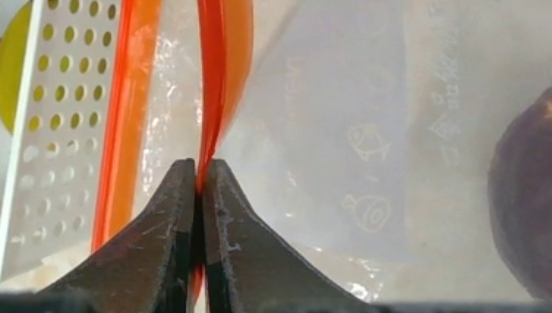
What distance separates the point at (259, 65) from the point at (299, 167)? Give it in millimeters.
Best guess: 55 millimeters.

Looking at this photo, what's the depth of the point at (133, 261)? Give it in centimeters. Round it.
It's roughly 9 centimeters from the lens.

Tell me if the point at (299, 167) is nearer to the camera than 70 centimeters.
yes

